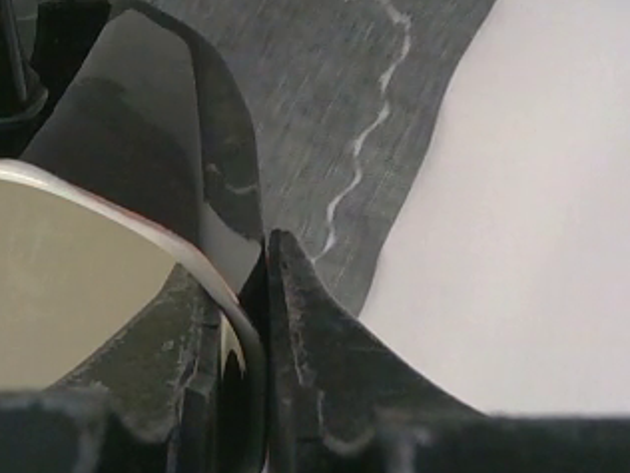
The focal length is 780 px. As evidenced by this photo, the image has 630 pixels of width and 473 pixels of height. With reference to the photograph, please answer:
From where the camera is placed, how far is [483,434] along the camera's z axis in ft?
0.11

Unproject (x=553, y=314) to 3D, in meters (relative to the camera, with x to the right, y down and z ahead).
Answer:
(0.077, 0.025, 0.263)

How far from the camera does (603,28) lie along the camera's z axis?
248 mm

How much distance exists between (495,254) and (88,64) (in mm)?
168

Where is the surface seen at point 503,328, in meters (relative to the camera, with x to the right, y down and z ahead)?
(0.061, 0.029, 0.262)

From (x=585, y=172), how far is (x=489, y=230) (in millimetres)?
36

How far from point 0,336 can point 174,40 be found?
2.52 inches

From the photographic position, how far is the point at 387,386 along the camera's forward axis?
8.0 centimetres

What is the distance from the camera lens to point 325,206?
0.811ft

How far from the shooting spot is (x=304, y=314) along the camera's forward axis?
0.333 feet

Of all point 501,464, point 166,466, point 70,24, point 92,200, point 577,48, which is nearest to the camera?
point 501,464

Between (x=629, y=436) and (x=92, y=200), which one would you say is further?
(x=92, y=200)

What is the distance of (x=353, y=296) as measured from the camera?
252mm

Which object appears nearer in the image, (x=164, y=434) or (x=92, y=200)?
(x=164, y=434)

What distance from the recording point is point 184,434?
0.07 meters

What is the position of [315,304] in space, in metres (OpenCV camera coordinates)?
(0.000, 0.009, 0.105)

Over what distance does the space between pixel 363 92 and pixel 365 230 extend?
0.04 metres

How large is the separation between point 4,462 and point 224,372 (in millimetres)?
76

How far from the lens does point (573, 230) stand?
10.19 inches

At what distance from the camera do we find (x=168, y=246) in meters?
0.11

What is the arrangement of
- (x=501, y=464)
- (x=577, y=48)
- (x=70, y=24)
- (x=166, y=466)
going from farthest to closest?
(x=577, y=48) → (x=70, y=24) → (x=166, y=466) → (x=501, y=464)

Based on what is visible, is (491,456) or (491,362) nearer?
(491,456)
